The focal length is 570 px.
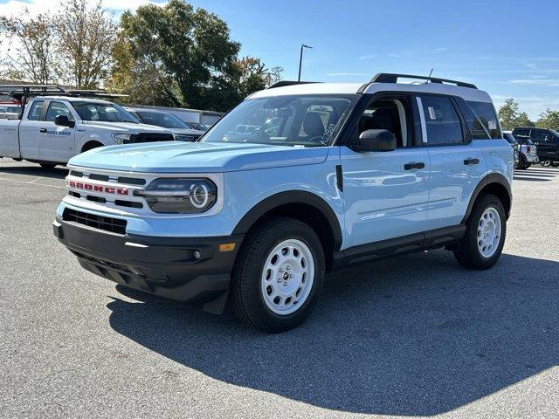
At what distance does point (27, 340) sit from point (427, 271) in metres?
4.08

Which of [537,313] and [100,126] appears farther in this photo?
[100,126]

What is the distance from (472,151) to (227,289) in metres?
3.36

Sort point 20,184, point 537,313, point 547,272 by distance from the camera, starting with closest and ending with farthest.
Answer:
point 537,313, point 547,272, point 20,184

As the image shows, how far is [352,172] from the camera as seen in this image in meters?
4.55

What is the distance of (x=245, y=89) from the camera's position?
48.7 meters

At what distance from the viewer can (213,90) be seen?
45.1m

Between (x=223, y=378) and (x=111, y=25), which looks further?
(x=111, y=25)

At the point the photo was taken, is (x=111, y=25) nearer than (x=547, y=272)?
No

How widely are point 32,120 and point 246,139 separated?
34.5ft

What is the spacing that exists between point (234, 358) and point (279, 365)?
0.99 feet

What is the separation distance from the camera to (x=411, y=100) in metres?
5.42

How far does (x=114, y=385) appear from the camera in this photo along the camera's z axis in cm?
326

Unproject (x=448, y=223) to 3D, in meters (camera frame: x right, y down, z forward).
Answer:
(1.70, 0.14, 5.72)

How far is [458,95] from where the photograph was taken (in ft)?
19.7

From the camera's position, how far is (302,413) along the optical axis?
304cm

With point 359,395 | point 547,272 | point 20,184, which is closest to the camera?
point 359,395

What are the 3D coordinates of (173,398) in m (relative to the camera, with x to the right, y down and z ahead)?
(-0.59, 1.05, 3.14)

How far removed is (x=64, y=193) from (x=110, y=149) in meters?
6.65

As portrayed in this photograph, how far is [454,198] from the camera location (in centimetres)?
571

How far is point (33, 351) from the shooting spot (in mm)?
3678

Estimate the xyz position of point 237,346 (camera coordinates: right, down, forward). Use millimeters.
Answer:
(-290, 942, 3895)

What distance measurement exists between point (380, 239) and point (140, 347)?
222 centimetres
